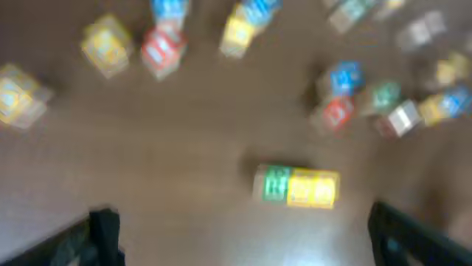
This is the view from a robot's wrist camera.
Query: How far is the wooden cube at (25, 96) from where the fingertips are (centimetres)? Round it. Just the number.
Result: 23
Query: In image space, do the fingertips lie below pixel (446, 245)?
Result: no
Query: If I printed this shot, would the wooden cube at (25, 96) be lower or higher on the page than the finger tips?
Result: higher
